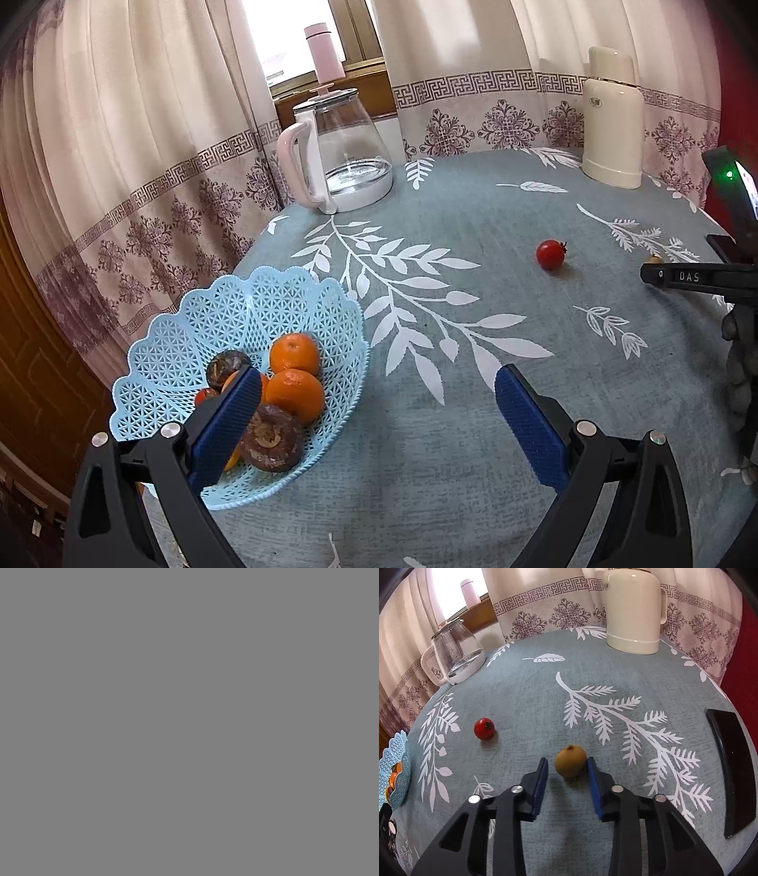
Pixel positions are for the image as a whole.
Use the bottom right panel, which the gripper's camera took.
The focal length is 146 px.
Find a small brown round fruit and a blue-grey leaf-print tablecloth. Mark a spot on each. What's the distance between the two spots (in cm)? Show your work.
Small brown round fruit: pixel (570, 760), depth ~ 11.2 cm
Blue-grey leaf-print tablecloth: pixel (526, 686), depth ~ 22.5 cm
Gap in the image plane ~ 11.3 cm
Depth gap = 22.5 - 11.2 = 11.3 cm
Distance = sqrt(gap in the image plane**2 + depth gap**2) = sqrt(11.3**2 + 11.3**2) = 16.0 cm
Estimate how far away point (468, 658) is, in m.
0.355
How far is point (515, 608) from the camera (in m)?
0.362
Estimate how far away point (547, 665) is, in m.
0.254
